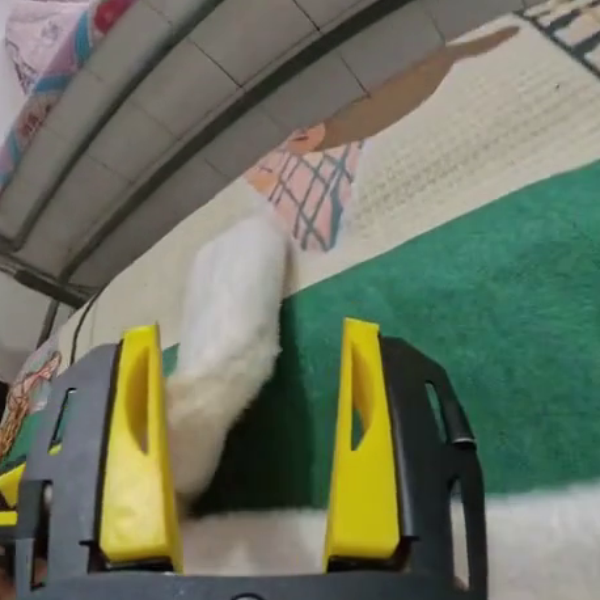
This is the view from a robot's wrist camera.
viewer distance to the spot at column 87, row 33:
0.706 m
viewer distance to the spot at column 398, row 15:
0.728 m
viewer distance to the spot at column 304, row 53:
0.822 m
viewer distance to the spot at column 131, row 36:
0.741 m
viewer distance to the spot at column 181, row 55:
0.811 m
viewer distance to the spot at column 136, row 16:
0.700 m
